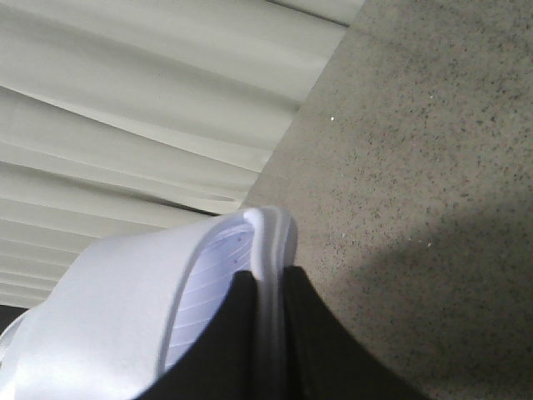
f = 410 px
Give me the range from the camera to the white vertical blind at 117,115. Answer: approx. 704 millimetres
